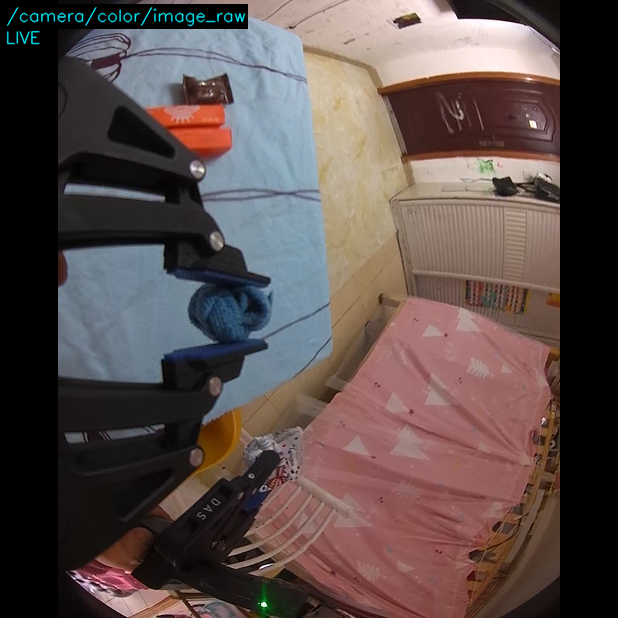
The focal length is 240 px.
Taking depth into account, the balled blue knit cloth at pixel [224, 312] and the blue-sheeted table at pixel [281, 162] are 24.2 cm apart.
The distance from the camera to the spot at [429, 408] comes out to 118.9 cm.
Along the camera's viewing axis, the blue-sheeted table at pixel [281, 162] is 25.1 cm out.
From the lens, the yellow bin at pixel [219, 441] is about 40.8 cm away.
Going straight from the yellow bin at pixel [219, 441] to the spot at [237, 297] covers 43.8 cm.
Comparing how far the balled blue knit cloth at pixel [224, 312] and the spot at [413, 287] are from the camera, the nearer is the balled blue knit cloth at pixel [224, 312].
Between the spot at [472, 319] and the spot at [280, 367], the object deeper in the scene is the spot at [472, 319].
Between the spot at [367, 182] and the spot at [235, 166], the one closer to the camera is the spot at [235, 166].
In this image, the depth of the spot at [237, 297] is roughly 10.2 cm.
